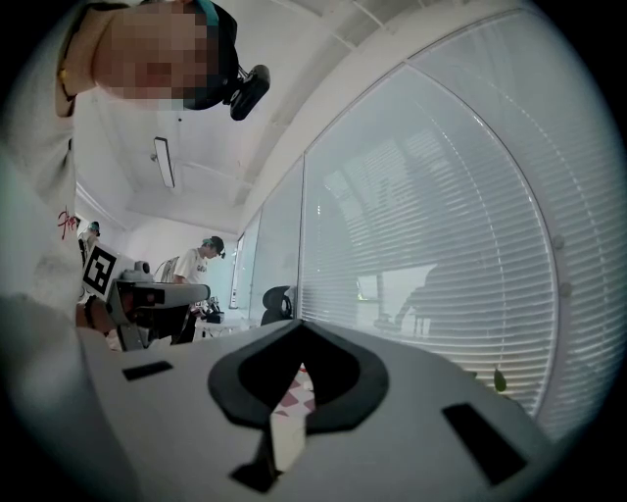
For point column 248, row 272 and point column 300, row 304, whose distance to the camera is larger? Answer in a sentence.
=> Point column 248, row 272 is further away.
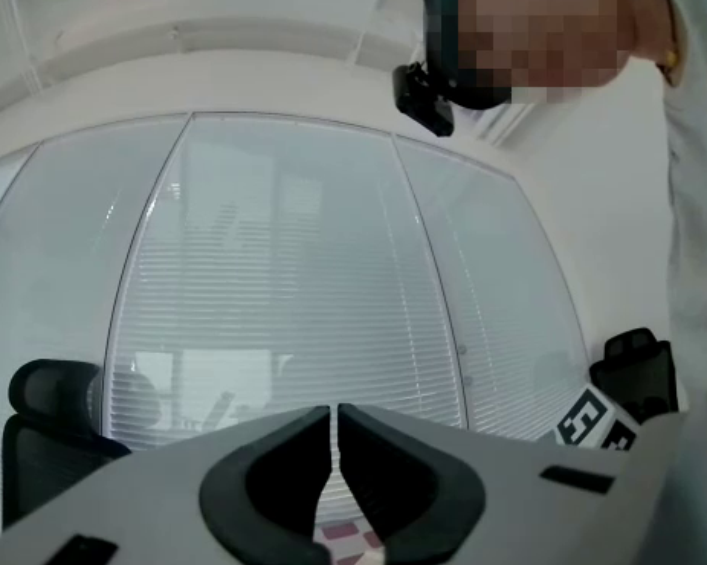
For point column 264, row 411 and point column 211, row 138, whose distance to the camera is larger? Answer in a sentence.
=> Point column 211, row 138 is further away.
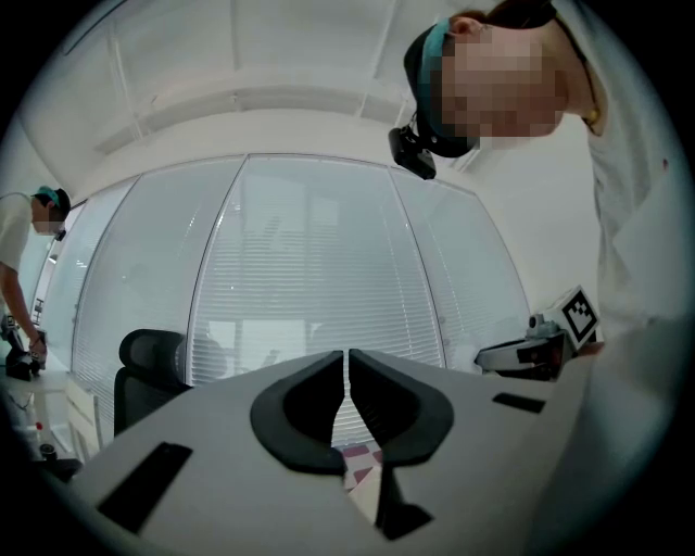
For point column 223, row 329 and point column 494, row 242, whose distance to the camera is larger? Answer in a sentence.
=> Point column 494, row 242 is further away.
